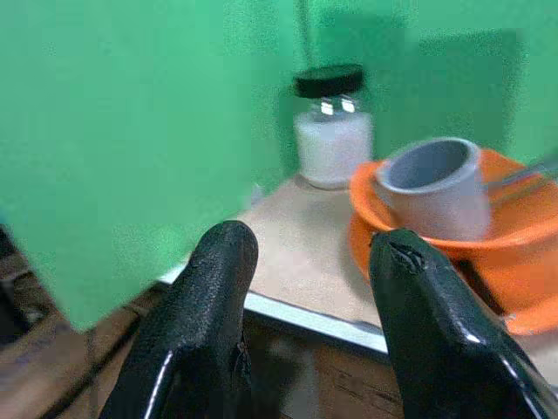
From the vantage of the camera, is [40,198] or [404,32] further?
[404,32]

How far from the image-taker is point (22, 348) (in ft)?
1.897

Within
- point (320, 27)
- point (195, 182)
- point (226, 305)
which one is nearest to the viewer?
point (226, 305)

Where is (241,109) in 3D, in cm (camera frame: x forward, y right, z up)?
(44.3, -5.2, 12.7)

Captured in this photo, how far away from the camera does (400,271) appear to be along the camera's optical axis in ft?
0.258

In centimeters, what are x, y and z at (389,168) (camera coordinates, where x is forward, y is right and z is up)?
(34.1, 10.2, 4.2)

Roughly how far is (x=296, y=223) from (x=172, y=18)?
0.257m

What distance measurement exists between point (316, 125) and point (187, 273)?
423 mm

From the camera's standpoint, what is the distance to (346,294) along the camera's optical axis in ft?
1.061

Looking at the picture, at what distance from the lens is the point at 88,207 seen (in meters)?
0.320

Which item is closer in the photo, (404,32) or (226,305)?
(226,305)

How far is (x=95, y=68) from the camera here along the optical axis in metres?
0.303

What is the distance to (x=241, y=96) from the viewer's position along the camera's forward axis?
44.1 centimetres

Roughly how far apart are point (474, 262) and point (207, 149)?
0.300 metres

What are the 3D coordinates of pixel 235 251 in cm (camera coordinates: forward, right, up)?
(8.1, -1.1, -0.9)

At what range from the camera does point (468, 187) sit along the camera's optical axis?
0.287 meters

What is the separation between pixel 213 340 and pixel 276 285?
0.960ft

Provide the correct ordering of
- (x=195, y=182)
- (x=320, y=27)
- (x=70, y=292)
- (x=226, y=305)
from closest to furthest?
(x=226, y=305)
(x=70, y=292)
(x=195, y=182)
(x=320, y=27)

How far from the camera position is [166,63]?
354 mm

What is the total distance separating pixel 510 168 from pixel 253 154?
0.295 m

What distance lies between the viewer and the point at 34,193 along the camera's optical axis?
0.286 m

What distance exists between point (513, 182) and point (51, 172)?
423mm

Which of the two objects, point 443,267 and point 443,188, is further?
point 443,188
